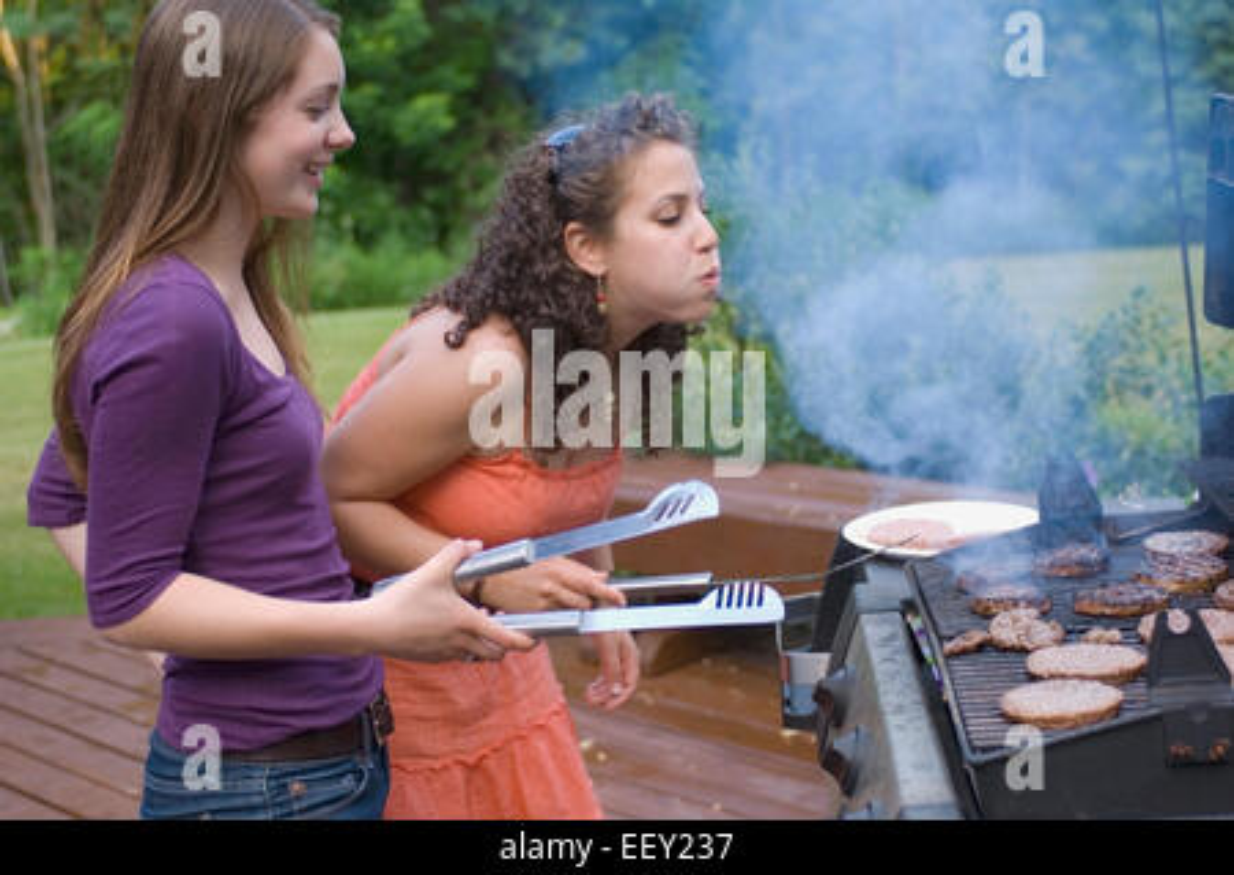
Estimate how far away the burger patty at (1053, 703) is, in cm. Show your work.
Opposite edges: (999, 703), (1122, 703)
Real size ≈ 13.5 cm
Size in pixels = 1122 - 999 = 123 px
Focal length ≈ 1380 px
Depth = focal length × real size / size in pixels = 1380 × 13.5 / 123 = 151.5 cm
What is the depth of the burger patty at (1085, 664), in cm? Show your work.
Opposite edges: (1025, 660), (1146, 664)
Real size ≈ 14.5 cm
Size in pixels = √((1146 - 1025)² + (664 - 660)²) = 121 px
Depth = focal length × real size / size in pixels = 1380 × 14.5 / 121 = 165.4 cm
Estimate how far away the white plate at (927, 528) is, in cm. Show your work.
Opposite edges: (840, 535), (1038, 518)
Real size ≈ 33.8 cm
Size in pixels = √((1038 - 840)² + (535 - 518)²) = 199 px
Depth = focal length × real size / size in pixels = 1380 × 33.8 / 199 = 234.4 cm
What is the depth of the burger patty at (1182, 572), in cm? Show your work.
Opposite edges: (1136, 577), (1228, 573)
Real size ≈ 12.8 cm
Size in pixels = √((1228 - 1136)² + (577 - 573)²) = 92 px
Depth = focal length × real size / size in pixels = 1380 × 12.8 / 92 = 192.0 cm
